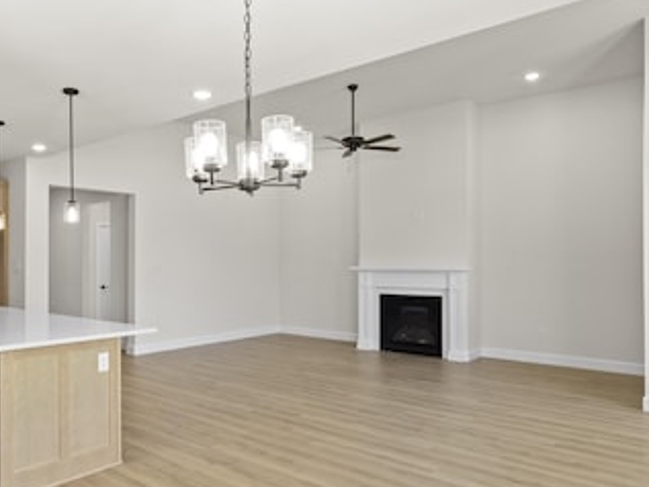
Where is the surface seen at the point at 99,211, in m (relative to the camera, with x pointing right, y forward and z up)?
(-3.56, 8.31, 0.50)

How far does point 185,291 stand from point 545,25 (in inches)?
225

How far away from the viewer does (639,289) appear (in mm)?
6914

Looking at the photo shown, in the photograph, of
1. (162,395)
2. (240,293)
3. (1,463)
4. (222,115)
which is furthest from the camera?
(240,293)

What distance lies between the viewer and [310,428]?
4.50 meters

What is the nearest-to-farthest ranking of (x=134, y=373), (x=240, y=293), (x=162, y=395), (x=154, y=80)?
(x=154, y=80) < (x=162, y=395) < (x=134, y=373) < (x=240, y=293)

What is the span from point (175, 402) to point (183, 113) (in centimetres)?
270

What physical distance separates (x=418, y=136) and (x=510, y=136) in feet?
3.81

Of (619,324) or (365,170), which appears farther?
(365,170)

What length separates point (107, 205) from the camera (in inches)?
323

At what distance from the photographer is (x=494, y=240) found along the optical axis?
7.93 metres

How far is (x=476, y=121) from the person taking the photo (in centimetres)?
795

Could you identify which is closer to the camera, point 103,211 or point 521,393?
point 521,393

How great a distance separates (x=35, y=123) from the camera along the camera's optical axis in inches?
200

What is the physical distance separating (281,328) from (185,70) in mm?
6698

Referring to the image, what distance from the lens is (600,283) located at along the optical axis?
23.5 ft

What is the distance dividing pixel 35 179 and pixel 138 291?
2045 millimetres

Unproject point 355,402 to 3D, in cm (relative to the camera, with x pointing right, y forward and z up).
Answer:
(25, 536, -152)

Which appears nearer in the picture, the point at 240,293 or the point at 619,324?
the point at 619,324

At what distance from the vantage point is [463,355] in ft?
24.9

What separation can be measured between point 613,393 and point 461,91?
379 centimetres

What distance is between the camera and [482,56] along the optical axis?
5884mm

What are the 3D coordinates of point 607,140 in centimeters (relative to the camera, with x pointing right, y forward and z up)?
(323, 715, 120)
